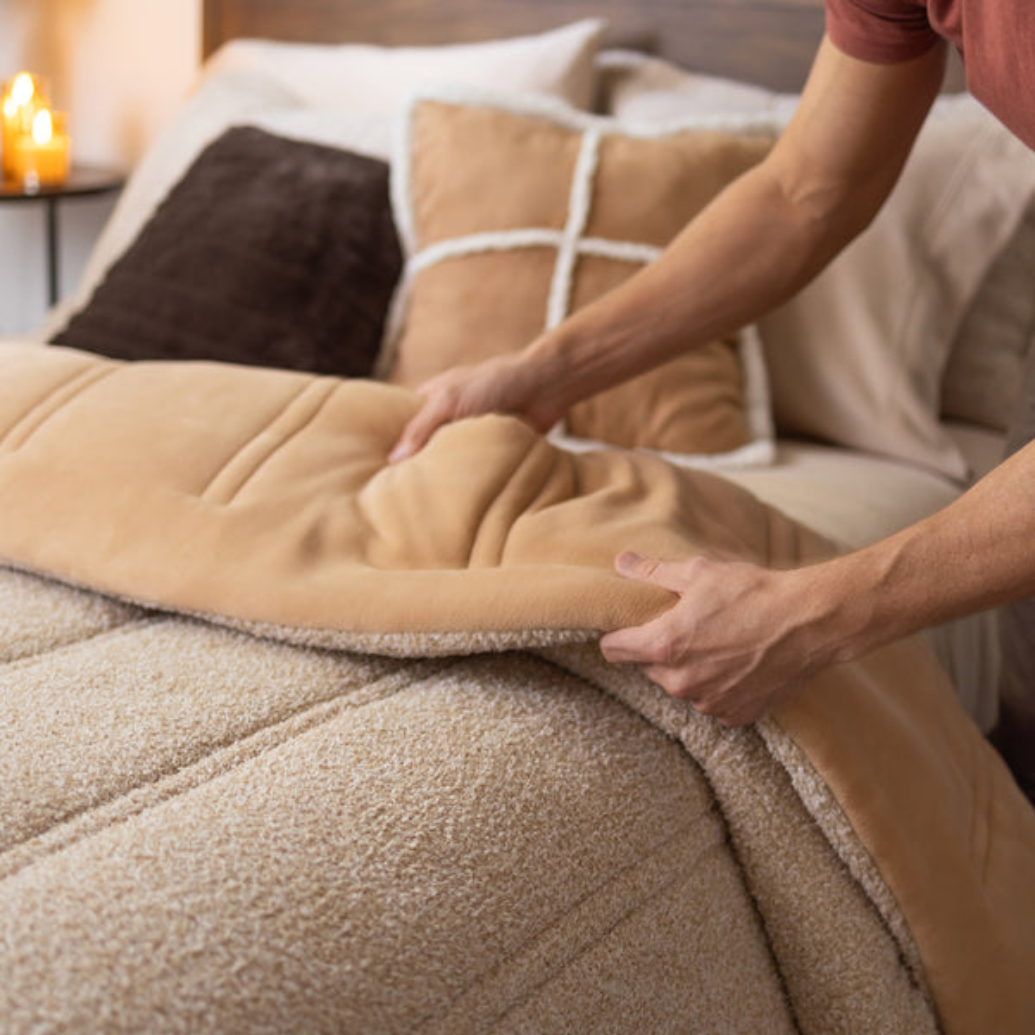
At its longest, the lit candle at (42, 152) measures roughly 11 centimetres.
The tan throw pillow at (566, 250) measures 46 centimetres across.
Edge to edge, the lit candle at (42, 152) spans 8 centimetres.
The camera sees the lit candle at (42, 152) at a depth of 308 centimetres.
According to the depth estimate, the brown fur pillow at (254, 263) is 243 centimetres from the camera.
